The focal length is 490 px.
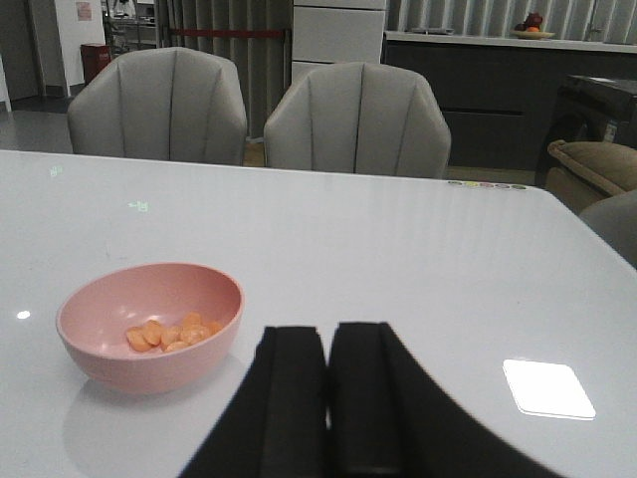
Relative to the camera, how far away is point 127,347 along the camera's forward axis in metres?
0.407

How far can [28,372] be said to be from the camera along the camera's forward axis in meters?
0.385

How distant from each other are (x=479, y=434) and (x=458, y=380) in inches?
13.76

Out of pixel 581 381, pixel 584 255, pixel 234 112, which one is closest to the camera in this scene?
pixel 581 381

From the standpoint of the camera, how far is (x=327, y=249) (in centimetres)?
61.4

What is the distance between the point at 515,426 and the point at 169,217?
50.3 cm

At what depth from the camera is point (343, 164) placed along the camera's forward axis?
1.337 m

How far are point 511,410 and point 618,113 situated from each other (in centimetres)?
158.2

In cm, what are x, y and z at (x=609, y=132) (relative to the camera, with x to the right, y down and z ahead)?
(96.5, -31.0, 162.4)

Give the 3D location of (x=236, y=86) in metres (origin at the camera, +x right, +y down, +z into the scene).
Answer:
(-0.214, -0.381, 1.325)

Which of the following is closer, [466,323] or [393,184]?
[466,323]

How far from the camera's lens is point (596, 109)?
1.748 metres

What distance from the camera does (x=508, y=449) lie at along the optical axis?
0.237 ft

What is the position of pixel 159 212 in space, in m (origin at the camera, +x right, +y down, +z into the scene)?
(-0.223, -0.021, 0.703)

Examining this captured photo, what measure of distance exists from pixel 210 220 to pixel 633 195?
60.6 cm

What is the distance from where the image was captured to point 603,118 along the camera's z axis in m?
1.689

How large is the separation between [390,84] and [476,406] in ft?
3.440

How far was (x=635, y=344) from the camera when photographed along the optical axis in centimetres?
46.1

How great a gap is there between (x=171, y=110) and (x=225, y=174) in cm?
61.4

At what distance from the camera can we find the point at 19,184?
782 mm

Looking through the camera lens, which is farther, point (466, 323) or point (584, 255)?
point (584, 255)

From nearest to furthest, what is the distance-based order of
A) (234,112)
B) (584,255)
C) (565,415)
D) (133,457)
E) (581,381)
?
1. (133,457)
2. (565,415)
3. (581,381)
4. (584,255)
5. (234,112)

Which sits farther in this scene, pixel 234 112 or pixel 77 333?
pixel 234 112
